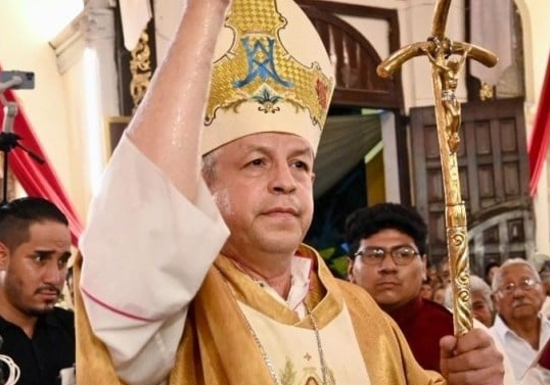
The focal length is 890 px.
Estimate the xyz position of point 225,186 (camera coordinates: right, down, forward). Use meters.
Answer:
(-0.09, -0.01, 1.65)

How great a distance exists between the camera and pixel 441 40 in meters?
1.84

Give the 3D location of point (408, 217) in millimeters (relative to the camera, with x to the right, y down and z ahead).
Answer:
(479, 88, 3163)

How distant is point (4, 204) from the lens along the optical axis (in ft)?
9.55

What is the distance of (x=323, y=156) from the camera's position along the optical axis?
33.9ft

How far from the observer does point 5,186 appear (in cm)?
268

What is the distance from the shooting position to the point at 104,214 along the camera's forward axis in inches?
51.6

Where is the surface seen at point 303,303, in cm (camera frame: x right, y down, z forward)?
(6, 22, 176)

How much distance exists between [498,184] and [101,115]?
14.4 feet

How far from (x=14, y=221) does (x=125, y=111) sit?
520 centimetres

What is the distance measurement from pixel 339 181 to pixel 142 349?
923 cm

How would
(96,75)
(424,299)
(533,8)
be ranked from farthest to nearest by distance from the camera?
(533,8), (96,75), (424,299)

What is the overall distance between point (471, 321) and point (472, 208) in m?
8.10

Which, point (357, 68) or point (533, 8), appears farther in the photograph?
point (533, 8)

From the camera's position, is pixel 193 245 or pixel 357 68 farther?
pixel 357 68

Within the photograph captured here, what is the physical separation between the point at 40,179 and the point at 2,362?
5.34m

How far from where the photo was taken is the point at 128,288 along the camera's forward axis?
4.24 feet

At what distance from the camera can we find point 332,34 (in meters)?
9.16

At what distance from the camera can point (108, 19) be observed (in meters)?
8.16

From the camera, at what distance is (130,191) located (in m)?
1.30

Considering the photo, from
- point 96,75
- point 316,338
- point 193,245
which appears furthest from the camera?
point 96,75

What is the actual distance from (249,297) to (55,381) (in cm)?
127

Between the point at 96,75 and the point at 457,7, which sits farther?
the point at 457,7
